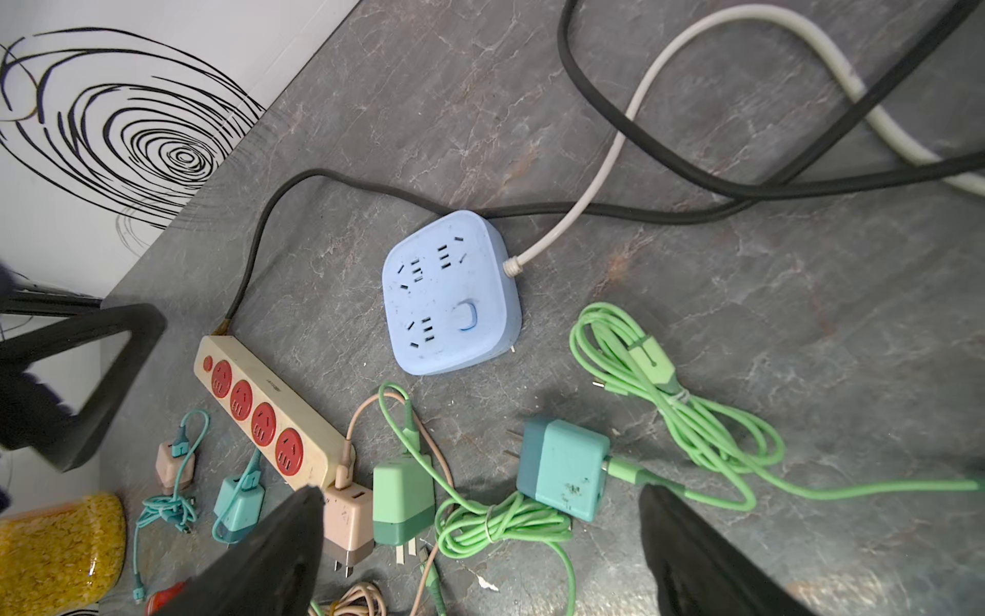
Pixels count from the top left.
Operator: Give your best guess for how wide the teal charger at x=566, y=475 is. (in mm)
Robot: About 48 millimeters
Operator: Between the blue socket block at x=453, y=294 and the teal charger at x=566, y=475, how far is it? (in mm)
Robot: About 124 millimeters
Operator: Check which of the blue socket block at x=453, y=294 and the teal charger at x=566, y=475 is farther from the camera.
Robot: The blue socket block
